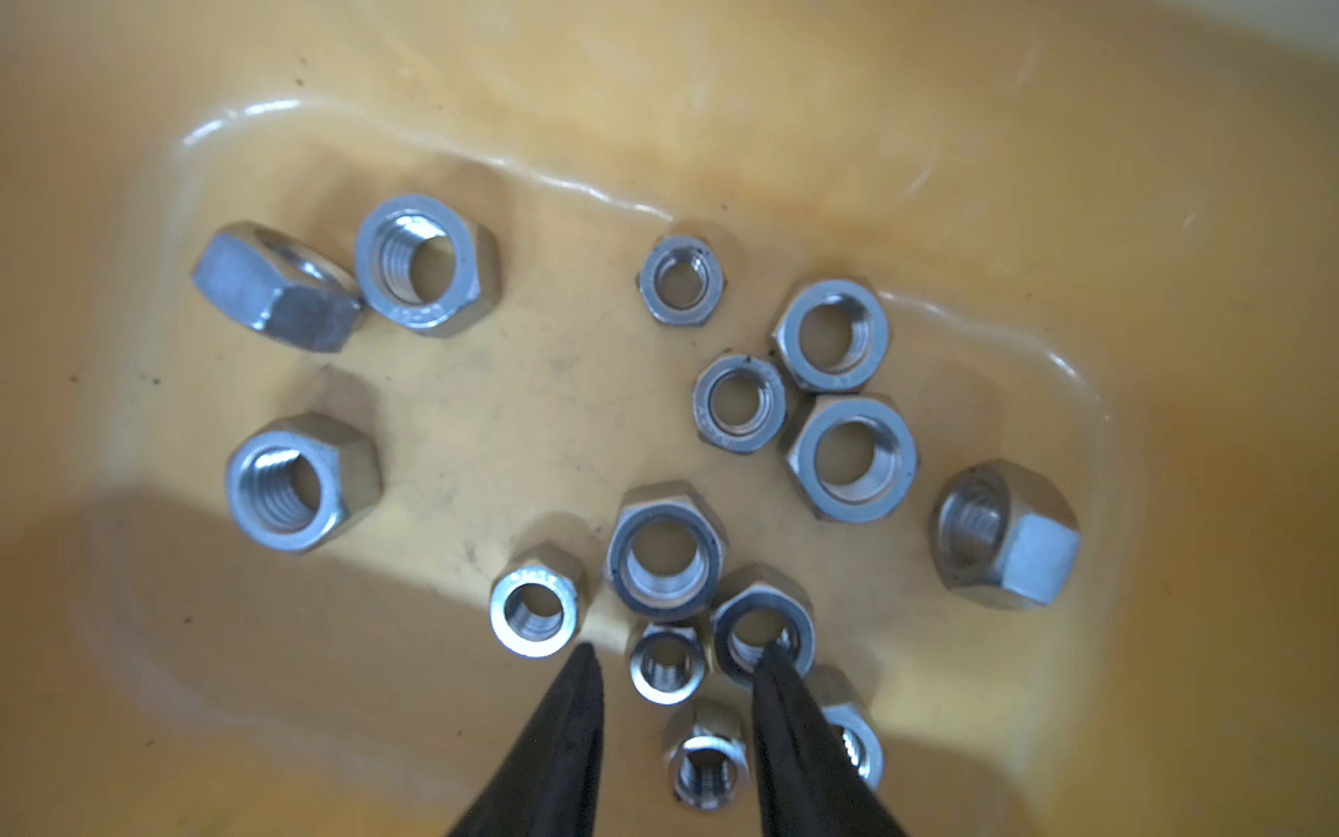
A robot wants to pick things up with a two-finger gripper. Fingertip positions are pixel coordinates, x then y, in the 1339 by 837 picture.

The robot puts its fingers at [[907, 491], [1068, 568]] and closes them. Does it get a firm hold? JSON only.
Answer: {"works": true}

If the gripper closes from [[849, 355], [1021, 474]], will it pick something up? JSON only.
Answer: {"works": false, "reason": "finger_hits_object"}

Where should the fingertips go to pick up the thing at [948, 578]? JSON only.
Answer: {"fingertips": [[897, 484], [1075, 579]]}

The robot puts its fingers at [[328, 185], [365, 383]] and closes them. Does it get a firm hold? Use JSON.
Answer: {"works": true}

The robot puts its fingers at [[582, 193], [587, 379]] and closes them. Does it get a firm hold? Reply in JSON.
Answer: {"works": false, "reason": "misses"}

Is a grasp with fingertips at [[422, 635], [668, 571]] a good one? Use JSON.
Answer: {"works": false, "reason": "blocked"}

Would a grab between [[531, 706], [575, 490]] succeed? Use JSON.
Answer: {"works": true}

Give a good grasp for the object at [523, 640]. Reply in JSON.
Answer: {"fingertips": [[529, 445], [553, 742]]}

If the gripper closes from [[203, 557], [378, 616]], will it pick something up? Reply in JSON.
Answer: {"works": false, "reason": "misses"}

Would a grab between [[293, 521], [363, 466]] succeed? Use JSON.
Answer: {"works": false, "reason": "too_narrow"}

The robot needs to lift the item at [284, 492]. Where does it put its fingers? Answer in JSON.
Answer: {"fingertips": [[180, 421], [452, 537]]}

